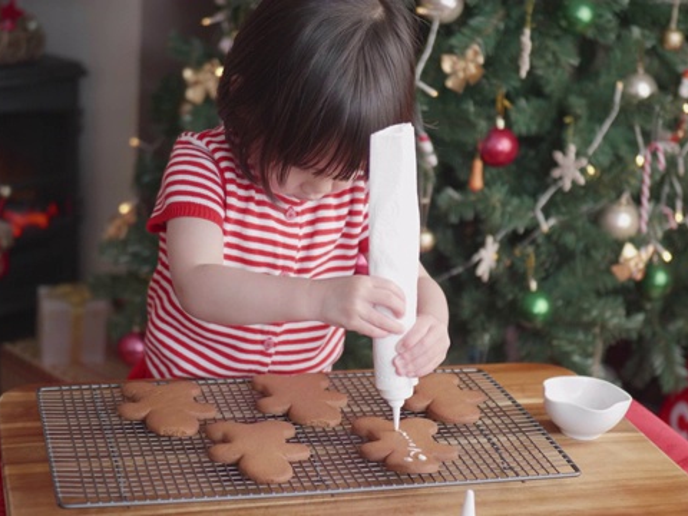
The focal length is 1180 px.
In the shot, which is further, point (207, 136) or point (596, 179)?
point (596, 179)

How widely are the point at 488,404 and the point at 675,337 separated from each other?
1.20m

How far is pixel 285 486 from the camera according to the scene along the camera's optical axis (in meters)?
1.14

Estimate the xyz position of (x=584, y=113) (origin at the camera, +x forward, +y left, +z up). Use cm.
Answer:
(229, -47, 28)

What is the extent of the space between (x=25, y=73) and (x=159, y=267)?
1.67 meters

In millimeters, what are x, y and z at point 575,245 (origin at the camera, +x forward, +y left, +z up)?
(2360, -462, 24)

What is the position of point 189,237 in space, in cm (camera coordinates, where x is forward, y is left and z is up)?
(139, 18, 2)

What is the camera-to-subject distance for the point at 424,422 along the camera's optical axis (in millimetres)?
1303

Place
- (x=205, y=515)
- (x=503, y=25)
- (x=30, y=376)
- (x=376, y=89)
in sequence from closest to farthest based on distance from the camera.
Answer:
(x=205, y=515) → (x=376, y=89) → (x=503, y=25) → (x=30, y=376)

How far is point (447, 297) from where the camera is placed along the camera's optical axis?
247cm

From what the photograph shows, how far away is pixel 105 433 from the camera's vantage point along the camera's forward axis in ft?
4.02

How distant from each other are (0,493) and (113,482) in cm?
14

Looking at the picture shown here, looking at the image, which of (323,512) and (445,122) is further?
(445,122)

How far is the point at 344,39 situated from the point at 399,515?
51 cm

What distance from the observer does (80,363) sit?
2948 millimetres

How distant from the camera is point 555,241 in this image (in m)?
2.41

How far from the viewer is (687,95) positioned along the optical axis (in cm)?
237

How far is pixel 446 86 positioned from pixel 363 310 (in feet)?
3.88

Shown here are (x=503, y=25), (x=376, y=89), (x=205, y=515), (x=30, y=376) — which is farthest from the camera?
(x=30, y=376)

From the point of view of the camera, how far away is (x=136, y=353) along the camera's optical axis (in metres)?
2.67

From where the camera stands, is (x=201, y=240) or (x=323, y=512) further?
(x=201, y=240)

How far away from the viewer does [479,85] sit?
2.30 meters

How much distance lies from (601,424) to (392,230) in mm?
365
